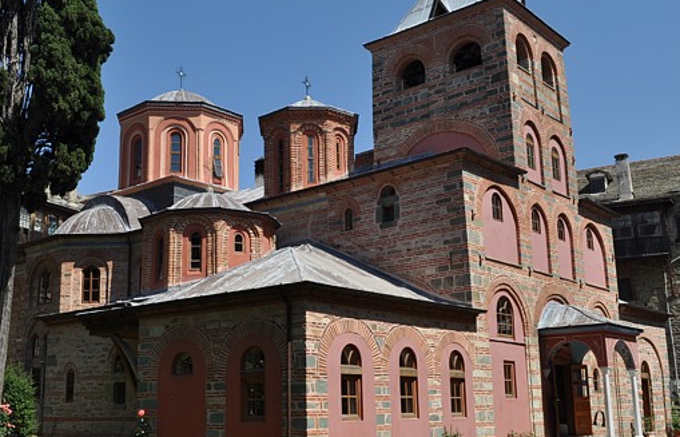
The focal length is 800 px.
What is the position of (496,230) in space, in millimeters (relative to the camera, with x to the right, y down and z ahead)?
(3714, 288, 19480)

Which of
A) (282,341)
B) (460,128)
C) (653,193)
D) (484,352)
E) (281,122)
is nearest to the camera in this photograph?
(282,341)

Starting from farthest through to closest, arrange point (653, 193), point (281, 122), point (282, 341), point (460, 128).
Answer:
point (653, 193) > point (281, 122) > point (460, 128) > point (282, 341)

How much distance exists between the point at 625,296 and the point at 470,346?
2303cm

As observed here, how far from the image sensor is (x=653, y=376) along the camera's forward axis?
2547 cm

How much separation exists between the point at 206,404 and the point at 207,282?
9.90 ft

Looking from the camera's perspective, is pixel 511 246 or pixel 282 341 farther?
pixel 511 246

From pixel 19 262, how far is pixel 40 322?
3.56 m

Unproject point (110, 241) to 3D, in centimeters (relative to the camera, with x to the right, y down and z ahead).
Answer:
(-707, 70, 2422)

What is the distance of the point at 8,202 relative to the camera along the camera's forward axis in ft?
70.1

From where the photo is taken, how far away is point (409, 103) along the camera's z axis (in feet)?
74.3

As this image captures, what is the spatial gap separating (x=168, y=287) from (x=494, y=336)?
8.06m

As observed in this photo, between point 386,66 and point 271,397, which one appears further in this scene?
point 386,66

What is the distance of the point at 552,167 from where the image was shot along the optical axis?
2270 centimetres

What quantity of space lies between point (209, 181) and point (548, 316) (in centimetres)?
1229

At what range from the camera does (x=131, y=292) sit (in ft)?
78.4

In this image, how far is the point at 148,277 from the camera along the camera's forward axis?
2100 cm

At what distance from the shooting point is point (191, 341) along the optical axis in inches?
602

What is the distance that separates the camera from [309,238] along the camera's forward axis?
850 inches

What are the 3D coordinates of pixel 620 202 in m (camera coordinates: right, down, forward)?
(12.86, -0.74, 37.96)

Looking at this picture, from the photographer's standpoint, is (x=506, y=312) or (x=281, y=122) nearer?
(x=506, y=312)

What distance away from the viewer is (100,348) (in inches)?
850

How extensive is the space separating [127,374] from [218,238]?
4.26 metres
